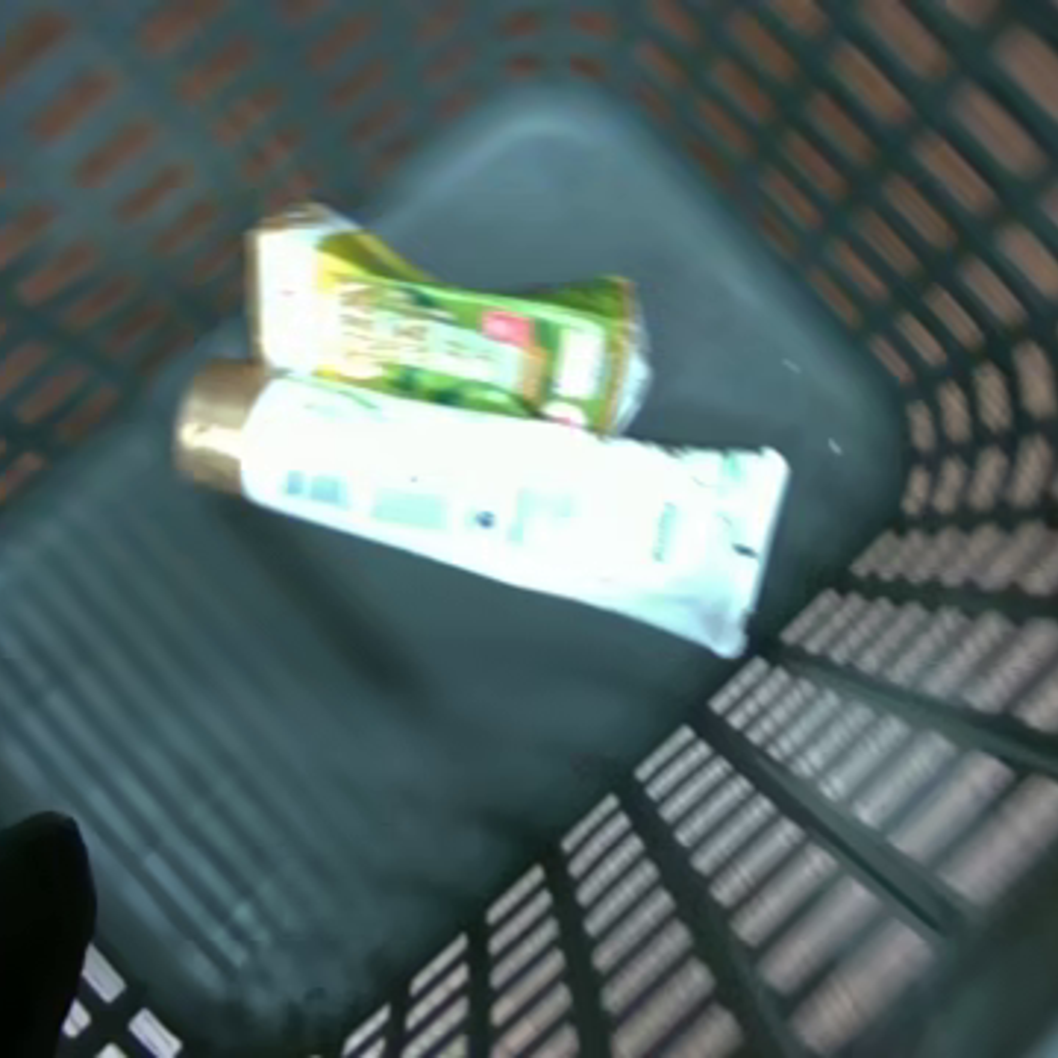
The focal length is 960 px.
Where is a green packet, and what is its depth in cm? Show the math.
Location: (533, 354)
Opposite edges: (250, 277), (644, 361)
Size in the image = √((644 − 250)² + (361 − 277)²) = 403 px
Physical size ≈ 13.6 cm
Depth = focal length × physical size ÷ size in the image = 960 × 13.6 ÷ 403 = 32.4 cm
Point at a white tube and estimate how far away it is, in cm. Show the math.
Location: (612, 524)
Opposite edges: (244, 423), (765, 557)
Size in the image = √((765 − 244)² + (557 − 423)²) = 538 px
Physical size ≈ 18.9 cm
Depth = focal length × physical size ÷ size in the image = 960 × 18.9 ÷ 538 = 33.7 cm
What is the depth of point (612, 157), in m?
0.38
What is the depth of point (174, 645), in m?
0.36
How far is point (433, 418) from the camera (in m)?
0.33
